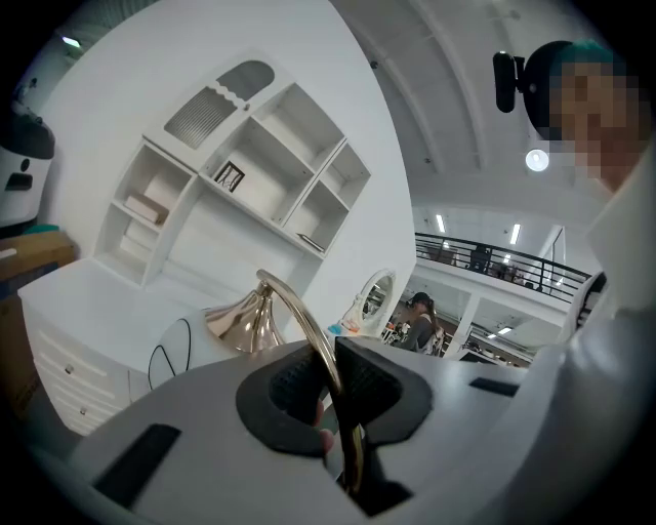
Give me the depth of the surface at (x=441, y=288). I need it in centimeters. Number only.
366.1

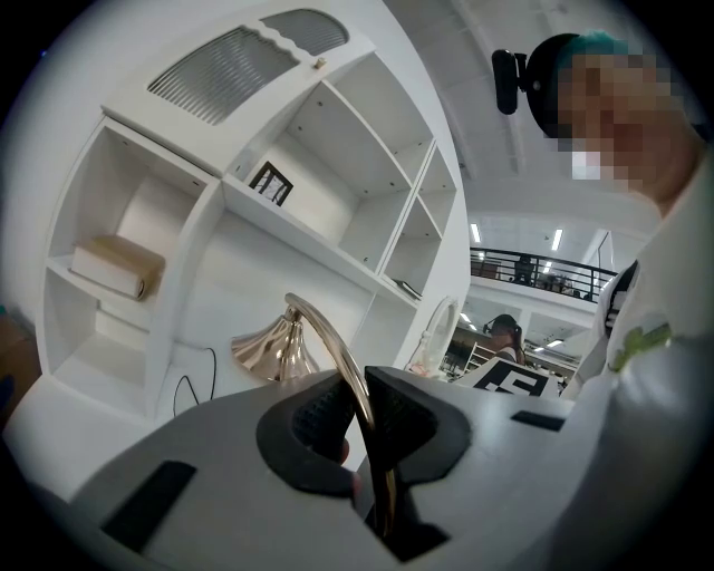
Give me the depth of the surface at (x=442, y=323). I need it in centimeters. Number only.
166.2

